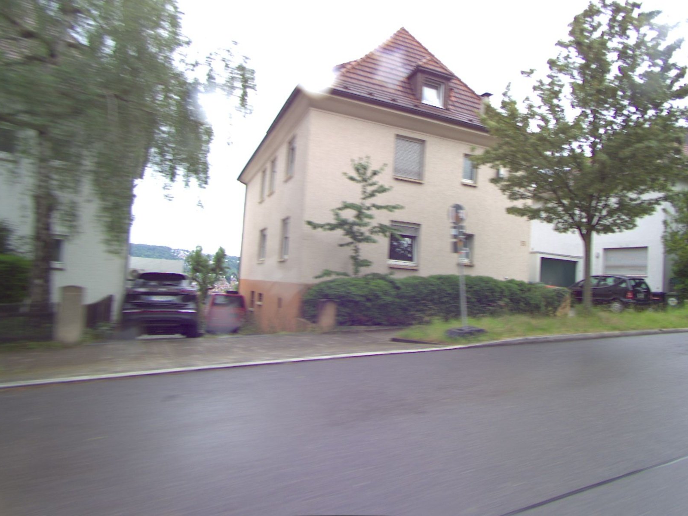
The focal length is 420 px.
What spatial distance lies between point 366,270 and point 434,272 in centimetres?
236

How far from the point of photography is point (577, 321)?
10.2 meters

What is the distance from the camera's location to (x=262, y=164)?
2108 cm

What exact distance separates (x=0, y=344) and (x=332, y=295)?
7.18 meters

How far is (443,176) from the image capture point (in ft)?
51.9

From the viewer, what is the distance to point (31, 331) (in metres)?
8.90

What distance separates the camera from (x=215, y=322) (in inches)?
779

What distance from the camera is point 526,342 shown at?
846 cm

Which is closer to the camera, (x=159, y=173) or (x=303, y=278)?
(x=159, y=173)

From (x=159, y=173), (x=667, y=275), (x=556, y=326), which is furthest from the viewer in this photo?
(x=667, y=275)

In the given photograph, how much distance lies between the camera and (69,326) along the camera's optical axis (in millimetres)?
8782

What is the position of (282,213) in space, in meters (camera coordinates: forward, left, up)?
(16.19, 2.35, 1.65)

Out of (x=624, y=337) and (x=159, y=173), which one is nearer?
(x=624, y=337)

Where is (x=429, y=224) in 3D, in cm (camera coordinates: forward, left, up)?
(1559, -316, 117)

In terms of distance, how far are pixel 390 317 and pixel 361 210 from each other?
3145mm

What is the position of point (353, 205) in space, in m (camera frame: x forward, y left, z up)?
(11.97, -0.27, 1.43)

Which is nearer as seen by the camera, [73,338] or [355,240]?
[73,338]

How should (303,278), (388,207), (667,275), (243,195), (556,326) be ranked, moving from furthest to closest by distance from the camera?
(243,195)
(667,275)
(303,278)
(388,207)
(556,326)

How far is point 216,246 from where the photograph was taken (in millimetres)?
29651

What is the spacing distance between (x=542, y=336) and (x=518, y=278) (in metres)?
6.42

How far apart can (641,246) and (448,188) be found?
11272 millimetres

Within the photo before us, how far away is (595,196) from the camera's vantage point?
35.8 ft

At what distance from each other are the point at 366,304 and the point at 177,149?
621 centimetres
